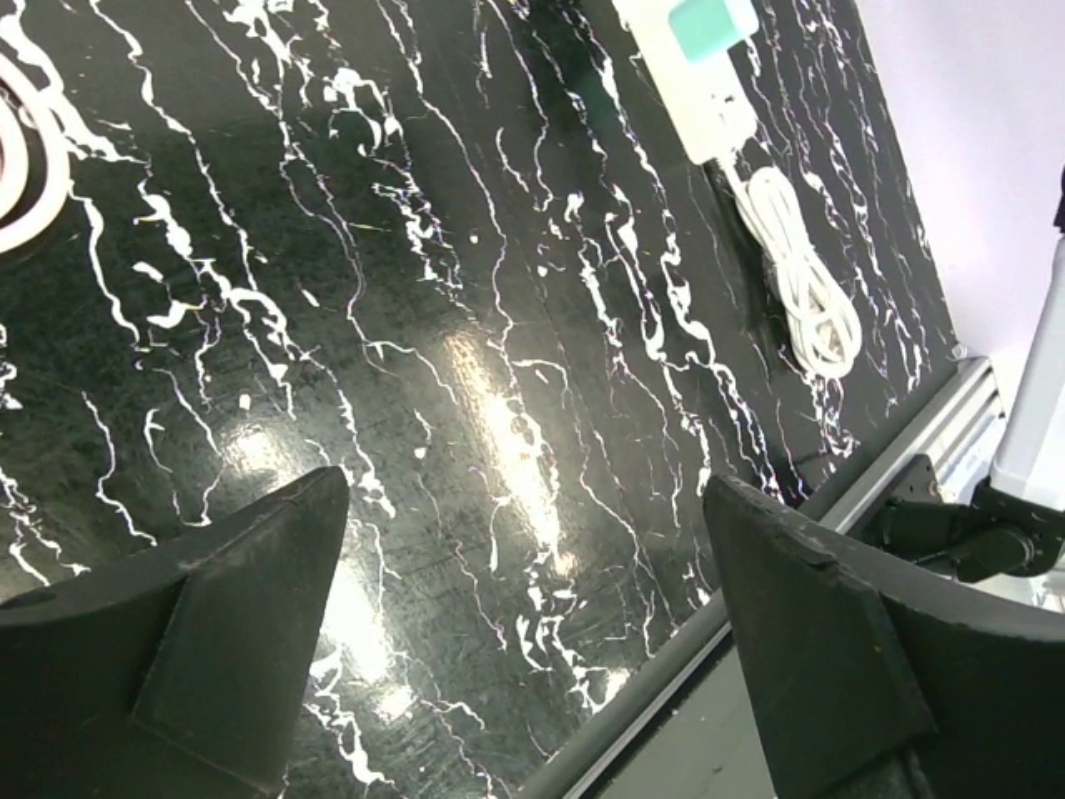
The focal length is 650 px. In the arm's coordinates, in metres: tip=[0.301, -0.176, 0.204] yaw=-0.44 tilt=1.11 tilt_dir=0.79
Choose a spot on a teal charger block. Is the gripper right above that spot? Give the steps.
Teal charger block: at (708, 25)
Spot straight below the gripper: (299, 491)
Offset right in the image ≈ 0.226 m
Offset up in the image ≈ 0.309 m
Image right, in the arm's axes = (cos(yaw), sin(yaw)) = (cos(-0.44), sin(-0.44)) = (0.905, -0.426)
Image up, in the arm's axes = (-sin(yaw), cos(yaw)) = (0.426, 0.905)
Move = offset right × image right + offset up × image up = 0.226 × (0.905, -0.426) + 0.309 × (0.426, 0.905) = (0.336, 0.183) m
Goal = tip + move = (0.301, -0.176) + (0.336, 0.183) = (0.637, 0.007) m
Length of the move = √(0.336² + 0.183²) = 0.383 m
Lined up (within 0.02 m)? 0.383 ≥ 0.02, so no
